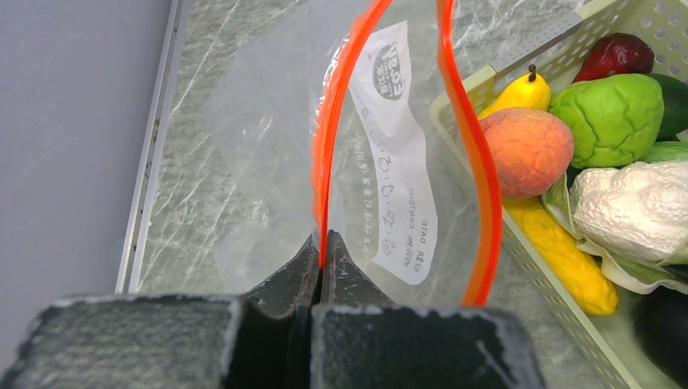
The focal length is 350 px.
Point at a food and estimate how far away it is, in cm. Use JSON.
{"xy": [610, 109], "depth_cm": 23.0}
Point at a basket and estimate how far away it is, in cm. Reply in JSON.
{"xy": [653, 19], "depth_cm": 28.5}
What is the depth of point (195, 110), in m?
0.43
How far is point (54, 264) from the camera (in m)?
0.36
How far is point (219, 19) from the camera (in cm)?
45.6
